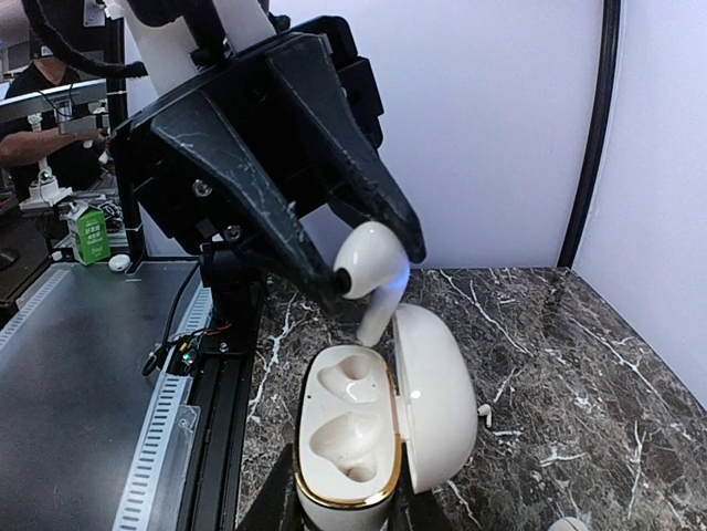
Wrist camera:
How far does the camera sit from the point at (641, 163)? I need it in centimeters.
about 58.9 cm

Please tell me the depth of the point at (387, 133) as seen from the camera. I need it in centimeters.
about 69.6 cm

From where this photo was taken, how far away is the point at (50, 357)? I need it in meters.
about 0.458 m

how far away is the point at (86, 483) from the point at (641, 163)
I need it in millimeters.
about 1038 mm

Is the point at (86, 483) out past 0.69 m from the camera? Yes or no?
no

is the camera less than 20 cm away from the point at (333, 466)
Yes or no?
yes

